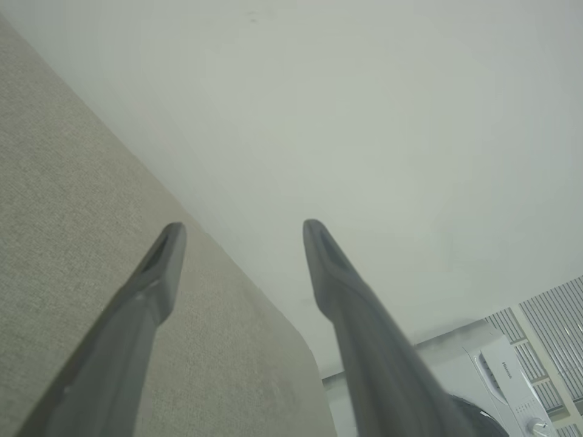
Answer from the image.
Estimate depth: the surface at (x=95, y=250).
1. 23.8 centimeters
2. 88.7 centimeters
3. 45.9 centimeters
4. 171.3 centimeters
1.

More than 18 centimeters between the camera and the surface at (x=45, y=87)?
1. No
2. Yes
2.

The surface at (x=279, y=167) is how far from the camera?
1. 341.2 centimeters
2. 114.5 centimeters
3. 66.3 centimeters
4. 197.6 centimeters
3.

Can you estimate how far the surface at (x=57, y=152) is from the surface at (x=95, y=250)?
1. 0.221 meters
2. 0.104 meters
2.

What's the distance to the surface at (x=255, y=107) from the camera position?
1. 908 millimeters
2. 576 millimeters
2.

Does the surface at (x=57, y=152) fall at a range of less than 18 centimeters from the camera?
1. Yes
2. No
2.

